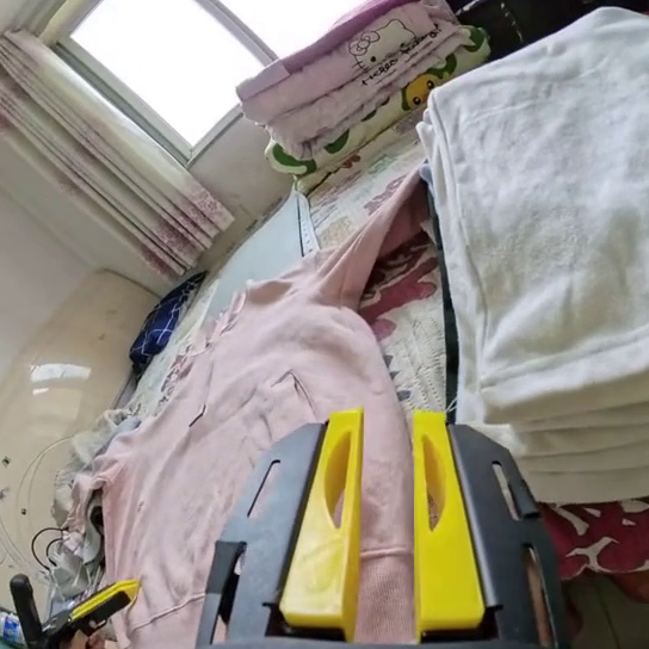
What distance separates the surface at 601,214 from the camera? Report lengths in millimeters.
180
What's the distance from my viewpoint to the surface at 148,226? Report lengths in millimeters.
2876
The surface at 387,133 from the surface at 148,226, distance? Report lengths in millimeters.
2194
